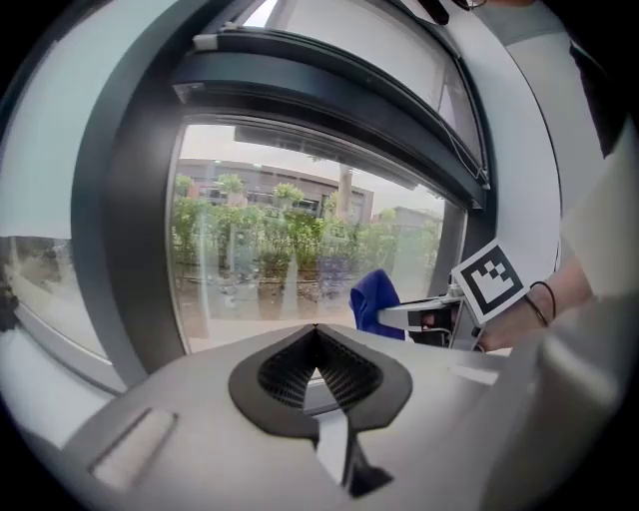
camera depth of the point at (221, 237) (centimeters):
26.0
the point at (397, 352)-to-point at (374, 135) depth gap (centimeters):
14.9
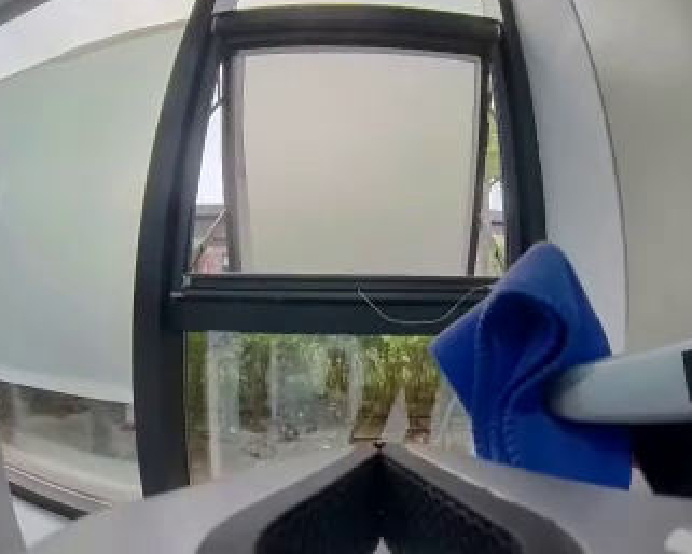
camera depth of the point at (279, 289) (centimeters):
73.4
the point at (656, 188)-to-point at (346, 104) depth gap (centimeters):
60.1
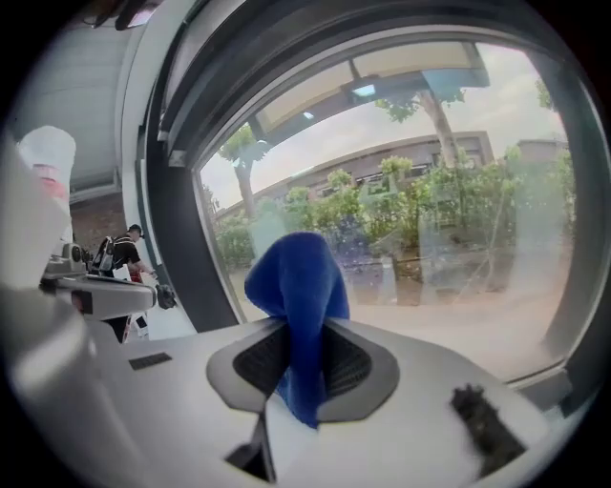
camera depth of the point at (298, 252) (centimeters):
10.1
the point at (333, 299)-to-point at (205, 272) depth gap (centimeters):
22.7
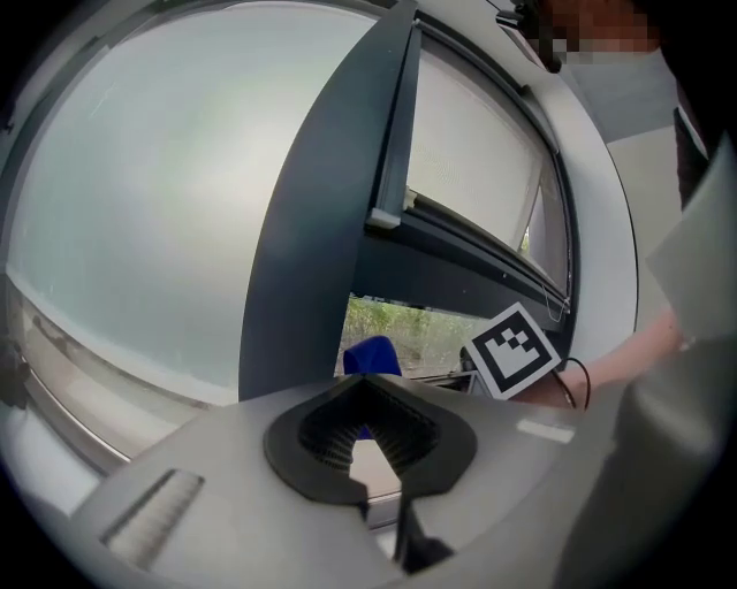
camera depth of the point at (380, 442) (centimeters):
9.2
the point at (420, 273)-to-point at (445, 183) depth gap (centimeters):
25.3
